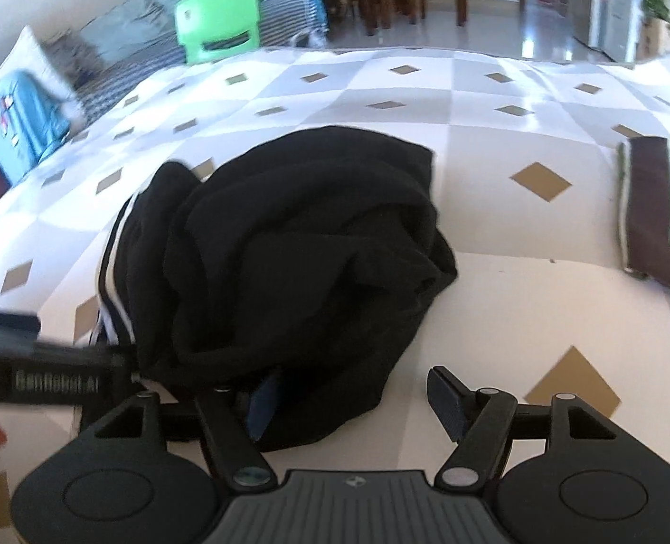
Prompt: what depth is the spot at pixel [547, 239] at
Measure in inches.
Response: Around 8.2 inches.

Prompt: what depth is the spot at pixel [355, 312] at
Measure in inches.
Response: Around 4.8 inches.

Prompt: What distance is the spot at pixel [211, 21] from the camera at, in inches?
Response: Around 29.1 inches.

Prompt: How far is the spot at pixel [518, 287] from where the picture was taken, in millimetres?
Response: Around 189 millimetres.

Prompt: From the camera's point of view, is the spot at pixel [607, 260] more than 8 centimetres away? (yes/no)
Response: Yes.

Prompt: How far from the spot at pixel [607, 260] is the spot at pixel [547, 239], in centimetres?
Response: Around 4.6 centimetres.

